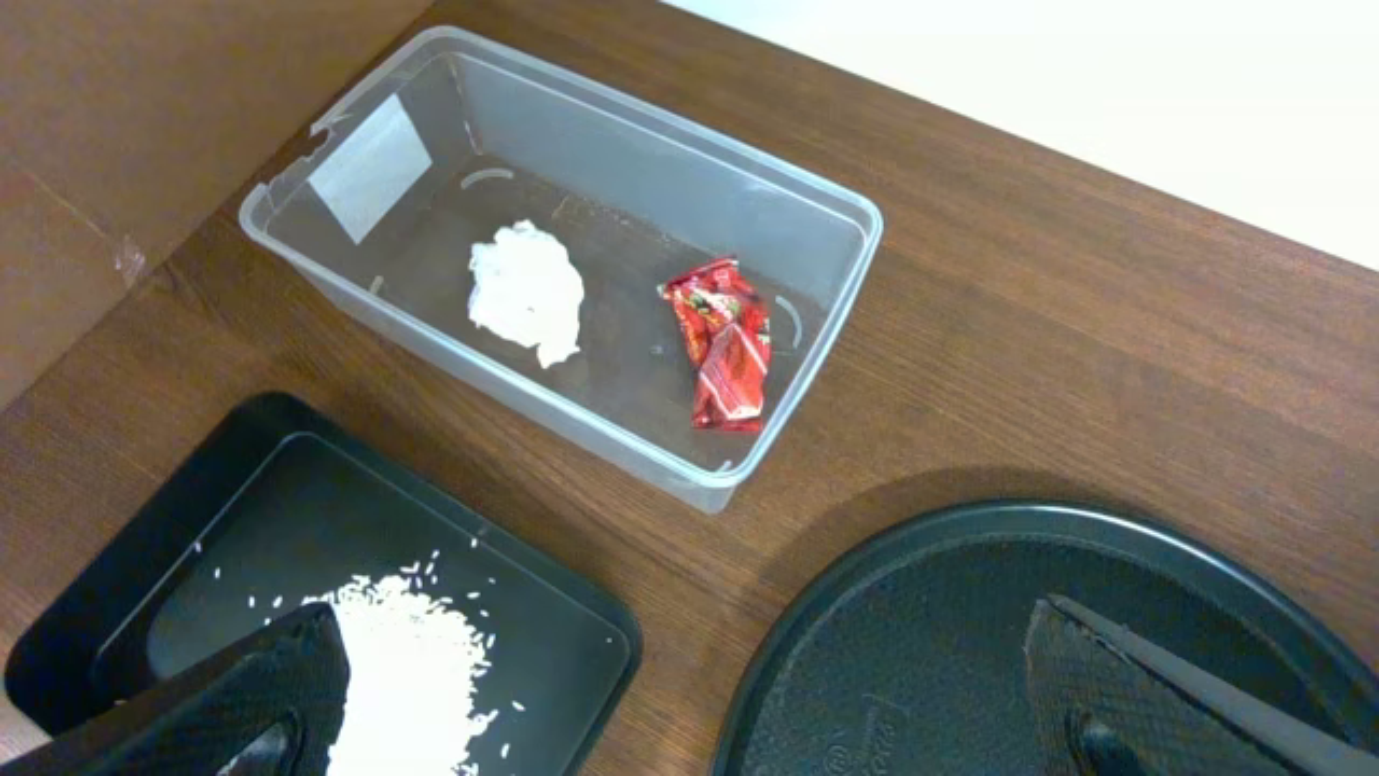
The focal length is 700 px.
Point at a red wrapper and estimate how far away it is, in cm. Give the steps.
Pixel: (712, 294)
Opposite edges: (689, 356), (767, 337)
Apparent size = √((767 - 689)² + (356 - 337)²) = 80 px
Physical size ≈ 5.0 cm
Depth = focal length × physical size / apparent size = 700 × 5.0 / 80 = 43.8 cm
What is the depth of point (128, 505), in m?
0.408
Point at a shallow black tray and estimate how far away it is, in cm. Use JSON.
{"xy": [289, 509], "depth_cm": 40.1}
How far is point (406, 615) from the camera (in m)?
0.377
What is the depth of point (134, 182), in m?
0.441
